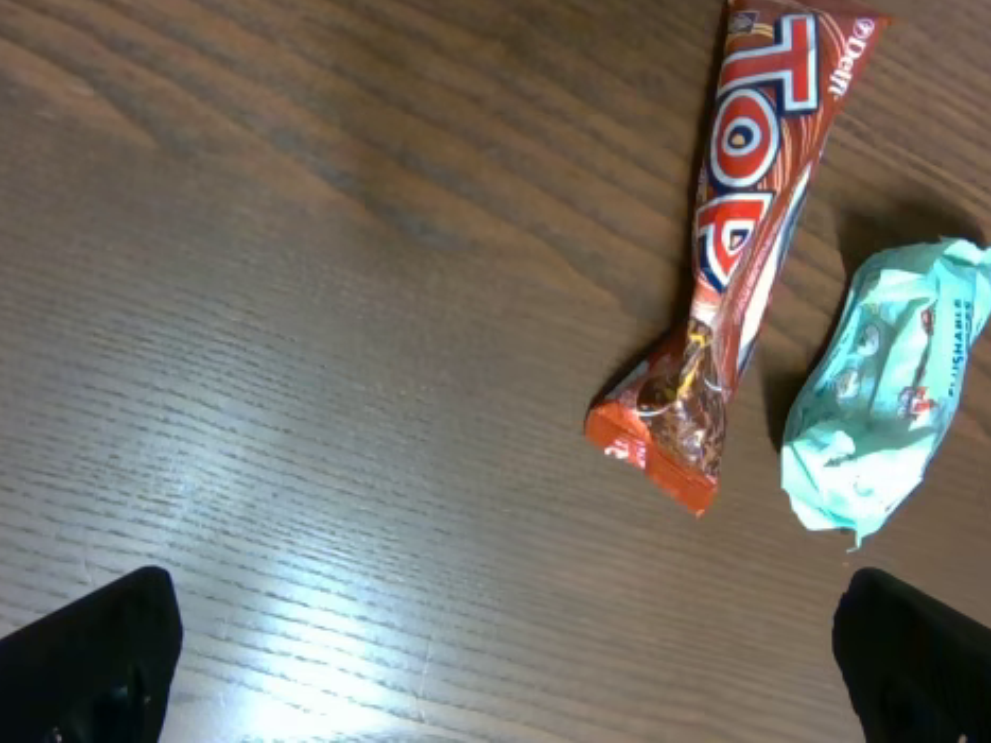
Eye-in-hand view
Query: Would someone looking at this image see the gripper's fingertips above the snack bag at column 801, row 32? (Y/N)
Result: N.
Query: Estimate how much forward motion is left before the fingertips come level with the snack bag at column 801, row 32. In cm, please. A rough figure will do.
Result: 17 cm ahead.
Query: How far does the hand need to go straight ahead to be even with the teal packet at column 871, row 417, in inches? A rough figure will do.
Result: Approximately 5 in.
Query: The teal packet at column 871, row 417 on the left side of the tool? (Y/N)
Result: N
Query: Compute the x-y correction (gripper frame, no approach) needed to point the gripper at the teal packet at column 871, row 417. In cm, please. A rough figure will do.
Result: Move the gripper 13 cm to the right and 5 cm down.
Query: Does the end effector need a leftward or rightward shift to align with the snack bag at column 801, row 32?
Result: Right, I think.
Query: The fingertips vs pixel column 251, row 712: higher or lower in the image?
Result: In the image, the fingertips appear higher than pixel column 251, row 712.
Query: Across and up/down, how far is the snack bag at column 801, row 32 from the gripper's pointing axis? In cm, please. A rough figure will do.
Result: To center the snack bag at column 801, row 32 on the tool axis, the gripper moves 9 cm to the right and 7 cm up.
